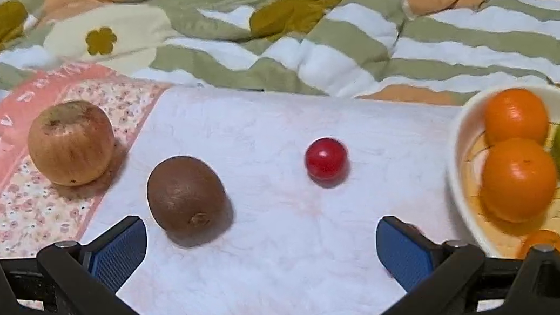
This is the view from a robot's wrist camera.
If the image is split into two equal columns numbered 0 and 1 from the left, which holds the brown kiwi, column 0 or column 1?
column 0

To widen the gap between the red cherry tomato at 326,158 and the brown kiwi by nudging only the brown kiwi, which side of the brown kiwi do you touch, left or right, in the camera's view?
right

